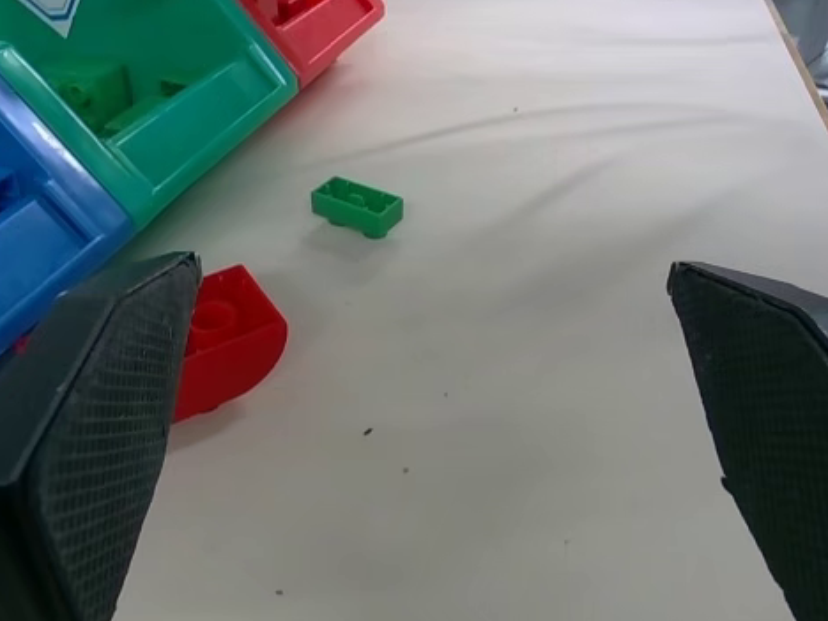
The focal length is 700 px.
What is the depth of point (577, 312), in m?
0.218
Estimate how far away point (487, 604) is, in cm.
14.1
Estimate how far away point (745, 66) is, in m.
0.390
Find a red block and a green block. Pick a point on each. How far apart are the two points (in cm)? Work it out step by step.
Red block: at (236, 340), depth ≈ 17.5 cm
Green block: at (349, 206), depth ≈ 25.4 cm
Gap in the image plane ≈ 4.4 cm
Depth gap = 25.4 - 17.5 = 7.9 cm
Straight-line distance = √(gap in the image plane² + depth gap²) = √(4.4² + 7.9²) = 9.0 cm
